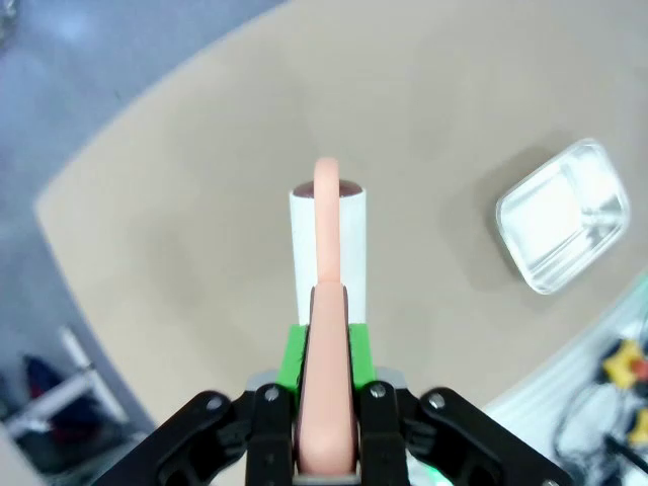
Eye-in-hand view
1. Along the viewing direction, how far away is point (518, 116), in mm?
roughly 409mm
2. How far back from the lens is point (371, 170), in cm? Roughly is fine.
roughly 42cm
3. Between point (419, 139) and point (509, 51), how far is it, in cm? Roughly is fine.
roughly 20cm
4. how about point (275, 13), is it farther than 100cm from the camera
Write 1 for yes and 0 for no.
0
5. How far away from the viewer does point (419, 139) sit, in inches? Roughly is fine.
roughly 16in
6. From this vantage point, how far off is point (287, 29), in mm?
roughly 409mm
